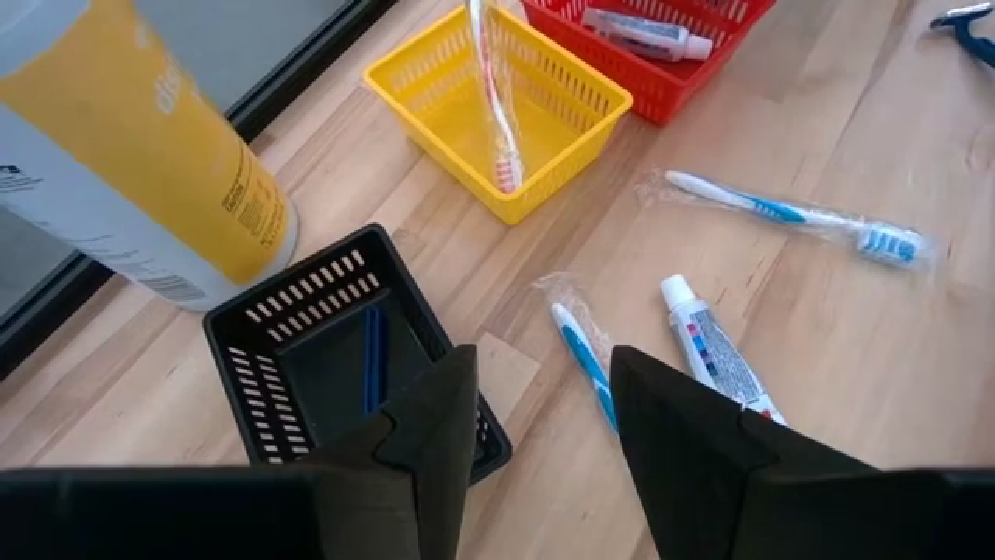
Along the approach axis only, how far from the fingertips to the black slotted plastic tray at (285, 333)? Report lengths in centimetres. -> About 18.7 cm.
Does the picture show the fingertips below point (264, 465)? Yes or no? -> No.
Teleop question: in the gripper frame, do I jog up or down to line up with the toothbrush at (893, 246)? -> Down.
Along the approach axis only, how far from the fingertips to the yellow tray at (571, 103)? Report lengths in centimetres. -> About 28.4 cm.
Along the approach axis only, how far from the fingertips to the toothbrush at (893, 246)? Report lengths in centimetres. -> About 20.2 cm.
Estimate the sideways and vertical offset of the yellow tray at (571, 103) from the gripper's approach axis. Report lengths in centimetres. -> Right by 3.8 cm, up by 5.5 cm.
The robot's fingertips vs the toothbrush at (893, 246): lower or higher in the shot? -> Lower.
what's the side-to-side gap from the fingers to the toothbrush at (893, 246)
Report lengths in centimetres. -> Right by 23.1 cm.
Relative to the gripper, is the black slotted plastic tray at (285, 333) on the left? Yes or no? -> Yes.
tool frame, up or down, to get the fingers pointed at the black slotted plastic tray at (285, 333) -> Down.
